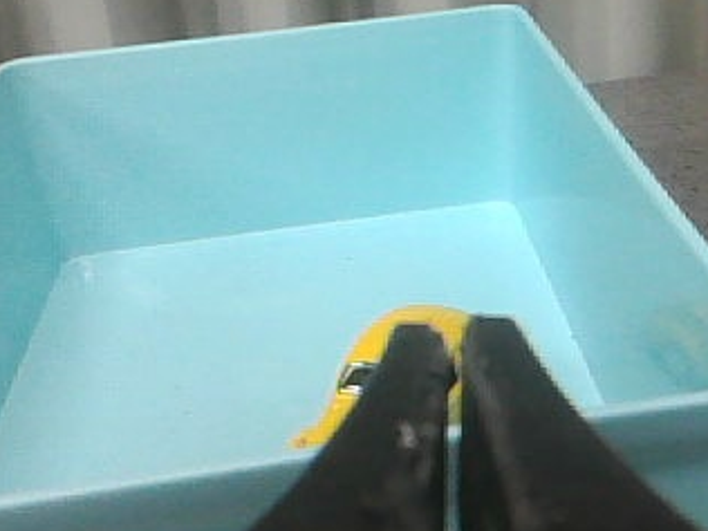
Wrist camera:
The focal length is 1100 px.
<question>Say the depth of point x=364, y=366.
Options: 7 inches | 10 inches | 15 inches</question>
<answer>15 inches</answer>
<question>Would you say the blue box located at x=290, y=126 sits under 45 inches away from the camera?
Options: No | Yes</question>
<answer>Yes</answer>
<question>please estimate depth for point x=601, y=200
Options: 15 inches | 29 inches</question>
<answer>15 inches</answer>
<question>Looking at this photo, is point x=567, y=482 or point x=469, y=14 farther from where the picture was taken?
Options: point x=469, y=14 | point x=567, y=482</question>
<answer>point x=469, y=14</answer>
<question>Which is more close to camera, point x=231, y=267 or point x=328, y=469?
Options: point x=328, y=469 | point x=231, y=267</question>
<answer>point x=328, y=469</answer>
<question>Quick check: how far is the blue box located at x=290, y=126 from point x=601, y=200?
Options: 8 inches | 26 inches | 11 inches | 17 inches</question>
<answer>8 inches</answer>
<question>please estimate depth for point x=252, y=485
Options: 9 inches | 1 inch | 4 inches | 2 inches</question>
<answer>9 inches</answer>
